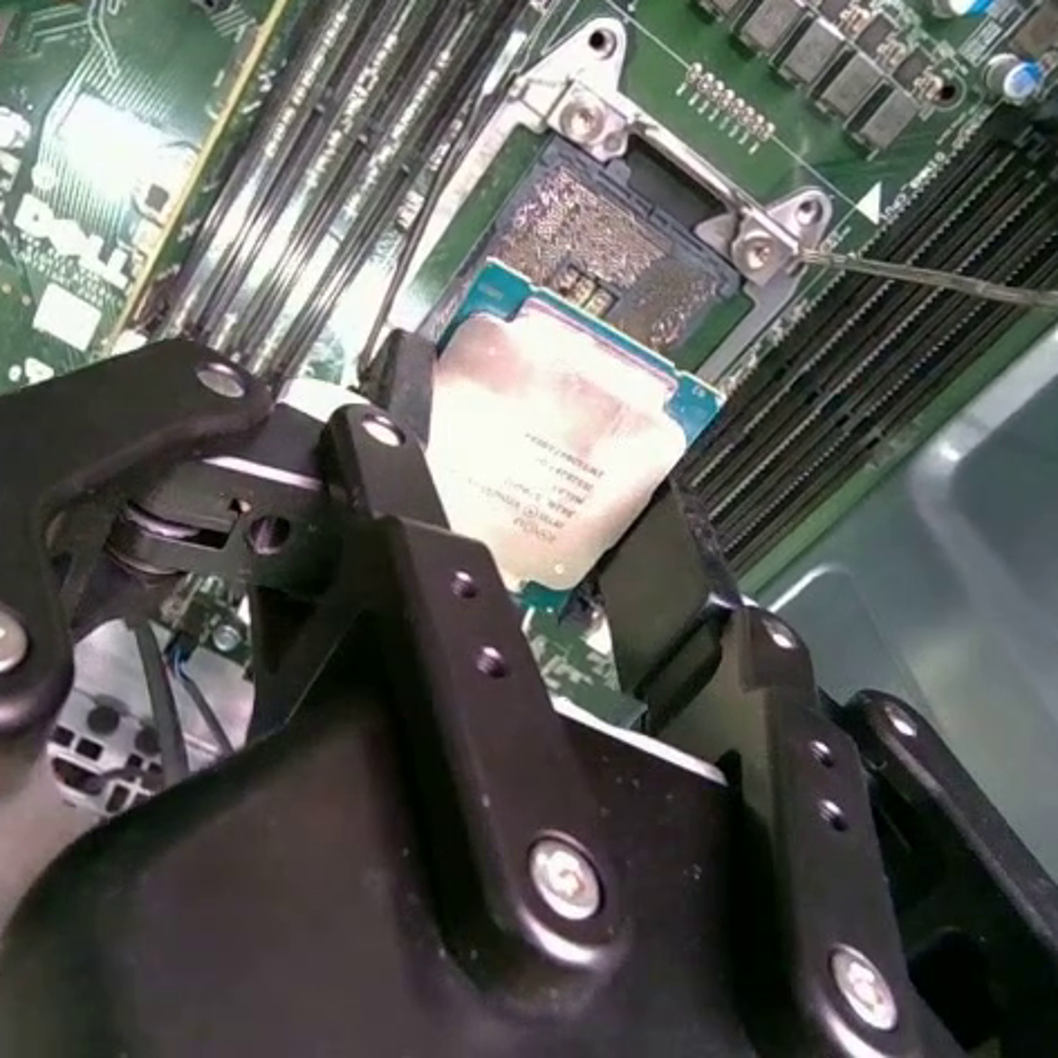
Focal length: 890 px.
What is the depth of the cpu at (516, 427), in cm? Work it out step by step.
Real size ≈ 4.4 cm
Edge pixels: (433, 375), (644, 507)
Size in the image = √((644 − 433)² + (507 − 375)²) = 249 px
Depth = focal length × real size / size in the image = 890 × 4.4 / 249 = 15.7 cm
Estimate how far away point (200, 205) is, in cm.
18.7
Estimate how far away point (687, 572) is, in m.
0.14
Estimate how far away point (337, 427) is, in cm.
11.4
